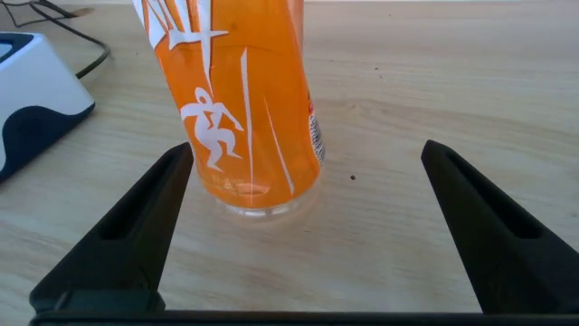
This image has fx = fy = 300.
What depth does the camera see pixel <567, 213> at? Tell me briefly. From where the picture was taken, pixel <567, 213> is about 14.9 cm away.
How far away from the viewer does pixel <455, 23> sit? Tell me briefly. In this image, the depth of pixel <455, 23> is roughly 30.5 cm.
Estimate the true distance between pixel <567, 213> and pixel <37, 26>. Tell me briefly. The estimated distance from pixel <37, 26> to pixel <567, 213> is 68.1 cm.
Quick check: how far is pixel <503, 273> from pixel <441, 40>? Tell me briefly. Measured point to point, pixel <503, 273> and pixel <441, 40> are 27.5 cm apart.
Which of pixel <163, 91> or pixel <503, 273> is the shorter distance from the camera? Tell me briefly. In the comparison between pixel <163, 91> and pixel <503, 273>, the closer to the camera is pixel <503, 273>.
